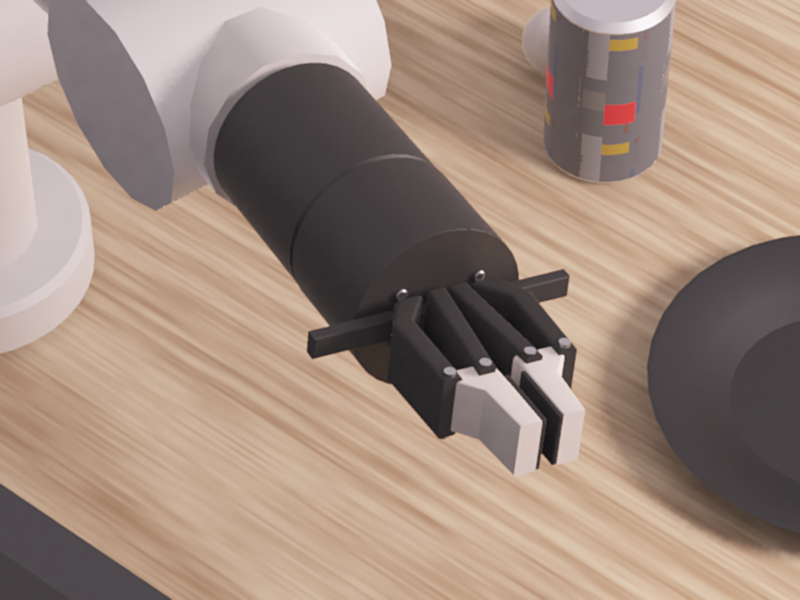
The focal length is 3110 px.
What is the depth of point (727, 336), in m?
1.632
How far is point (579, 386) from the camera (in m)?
1.621
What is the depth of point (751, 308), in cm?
164.3
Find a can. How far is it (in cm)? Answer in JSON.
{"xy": [607, 86], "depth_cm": 165.4}
